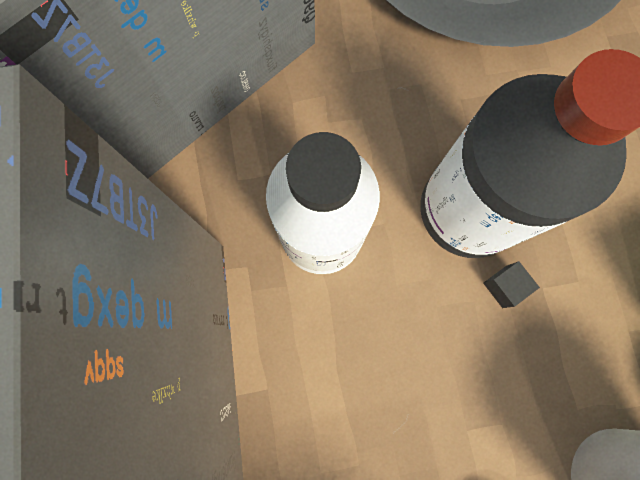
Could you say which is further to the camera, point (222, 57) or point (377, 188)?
point (222, 57)

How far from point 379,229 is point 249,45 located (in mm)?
140

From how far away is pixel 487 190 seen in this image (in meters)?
0.21

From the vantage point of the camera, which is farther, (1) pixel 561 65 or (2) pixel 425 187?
(1) pixel 561 65

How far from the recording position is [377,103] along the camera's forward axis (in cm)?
33.1

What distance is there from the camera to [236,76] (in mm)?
299

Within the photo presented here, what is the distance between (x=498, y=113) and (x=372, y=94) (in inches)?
5.73

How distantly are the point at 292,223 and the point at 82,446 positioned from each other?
126 millimetres

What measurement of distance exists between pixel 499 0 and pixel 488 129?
196 mm

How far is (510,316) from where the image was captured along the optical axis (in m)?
0.30

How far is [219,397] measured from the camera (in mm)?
247

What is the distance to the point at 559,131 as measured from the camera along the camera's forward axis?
0.18 metres

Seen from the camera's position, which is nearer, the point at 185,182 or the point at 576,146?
the point at 576,146

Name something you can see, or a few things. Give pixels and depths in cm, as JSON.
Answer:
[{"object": "bottle", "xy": [535, 156], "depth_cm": 18.7}]

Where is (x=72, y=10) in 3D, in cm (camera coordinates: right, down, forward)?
(-9.4, -8.8, 18.1)

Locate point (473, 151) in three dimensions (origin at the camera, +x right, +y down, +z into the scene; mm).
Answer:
(67, -39, 208)

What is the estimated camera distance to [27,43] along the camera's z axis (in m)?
0.18

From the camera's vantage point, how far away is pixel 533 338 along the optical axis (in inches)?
11.82
